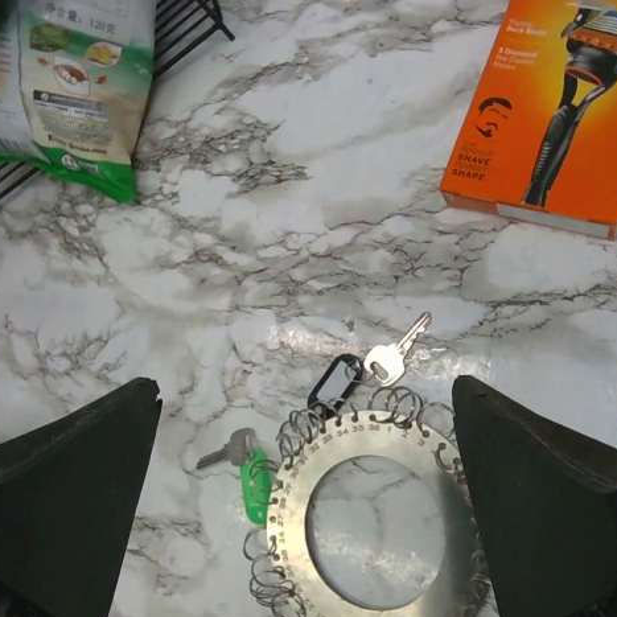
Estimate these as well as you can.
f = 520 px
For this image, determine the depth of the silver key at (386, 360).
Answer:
Close to 326 millimeters.
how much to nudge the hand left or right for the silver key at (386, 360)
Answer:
47 millimeters to the right, more or less.
